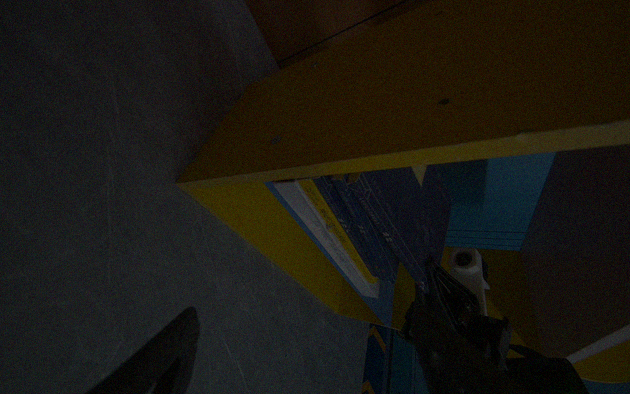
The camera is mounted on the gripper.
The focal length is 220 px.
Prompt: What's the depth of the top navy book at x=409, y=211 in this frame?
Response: About 22.0 centimeters.

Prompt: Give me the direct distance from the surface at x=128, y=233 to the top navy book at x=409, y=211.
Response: About 28.1 centimeters.

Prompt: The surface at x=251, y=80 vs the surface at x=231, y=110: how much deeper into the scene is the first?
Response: About 4.9 centimeters.

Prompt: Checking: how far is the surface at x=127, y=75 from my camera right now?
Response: About 22.6 centimeters.

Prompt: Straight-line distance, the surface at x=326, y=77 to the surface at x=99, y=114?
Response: About 22.1 centimeters.

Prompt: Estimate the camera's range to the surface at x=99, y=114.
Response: About 20.7 centimeters.

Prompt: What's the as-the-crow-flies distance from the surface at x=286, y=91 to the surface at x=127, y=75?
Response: About 16.4 centimeters.

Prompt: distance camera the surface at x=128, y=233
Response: About 22.0 centimeters.

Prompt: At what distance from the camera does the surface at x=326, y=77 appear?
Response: About 23.3 centimeters.

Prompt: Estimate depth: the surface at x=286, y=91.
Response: About 26.6 centimeters.

